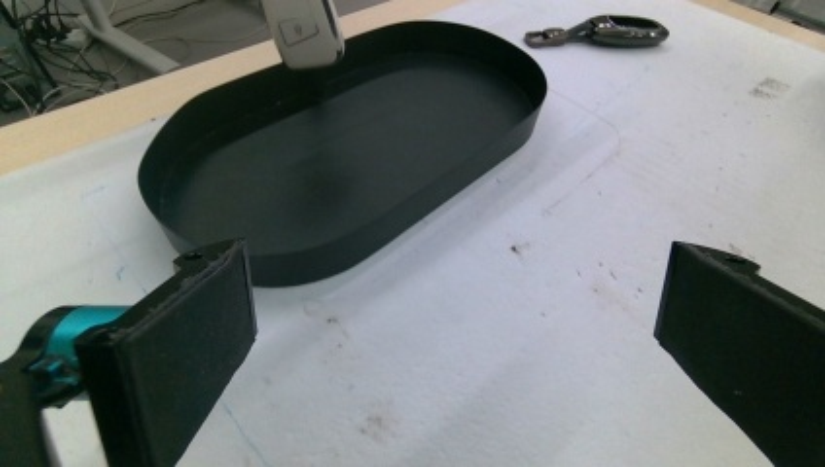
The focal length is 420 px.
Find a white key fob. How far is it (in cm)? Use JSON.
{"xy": [310, 43], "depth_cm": 24.7}
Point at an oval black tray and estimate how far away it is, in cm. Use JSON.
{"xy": [302, 160], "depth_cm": 28.3}
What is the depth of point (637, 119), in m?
0.355
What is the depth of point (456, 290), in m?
0.230
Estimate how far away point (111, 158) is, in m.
0.270
